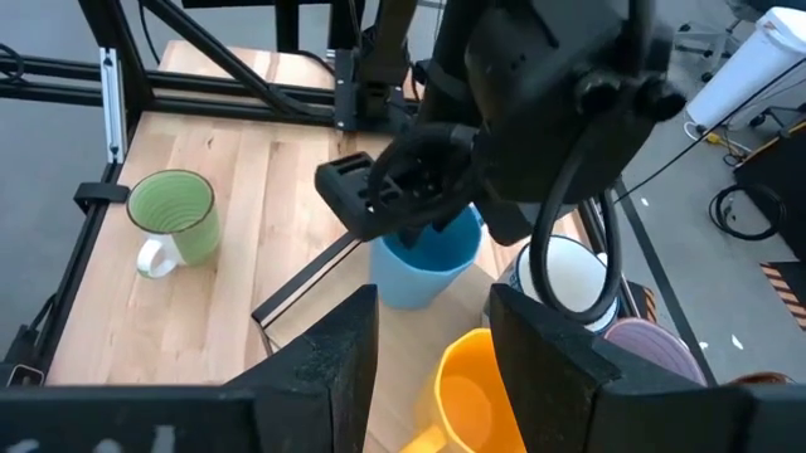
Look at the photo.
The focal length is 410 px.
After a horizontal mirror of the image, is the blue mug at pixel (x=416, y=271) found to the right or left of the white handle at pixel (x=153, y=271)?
left
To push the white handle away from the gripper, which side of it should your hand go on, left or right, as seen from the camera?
right
